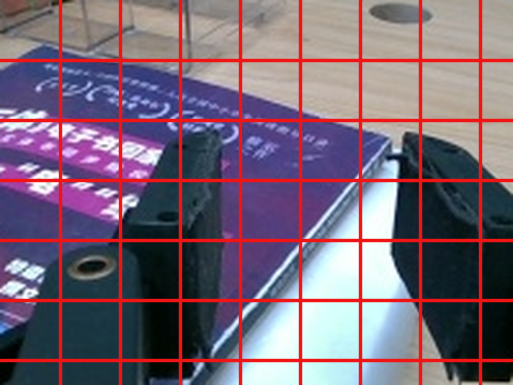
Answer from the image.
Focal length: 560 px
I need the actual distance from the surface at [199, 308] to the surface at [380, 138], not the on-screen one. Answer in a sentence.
The distance is about 13 centimetres.

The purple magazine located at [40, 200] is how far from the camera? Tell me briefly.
18 centimetres or so.

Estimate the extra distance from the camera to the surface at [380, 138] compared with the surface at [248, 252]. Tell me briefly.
Around 4 centimetres deeper.

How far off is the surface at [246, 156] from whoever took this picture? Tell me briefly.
Estimated at 19 centimetres.

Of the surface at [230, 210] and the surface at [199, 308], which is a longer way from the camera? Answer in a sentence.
The surface at [230, 210] is the farther one.

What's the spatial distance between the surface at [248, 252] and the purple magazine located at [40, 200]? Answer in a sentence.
I get 7 centimetres.

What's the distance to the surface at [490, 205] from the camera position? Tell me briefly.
Somewhere near 8 centimetres.

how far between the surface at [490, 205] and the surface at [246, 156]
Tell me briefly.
~12 centimetres

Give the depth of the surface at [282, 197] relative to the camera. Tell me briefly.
Looks like 17 centimetres.

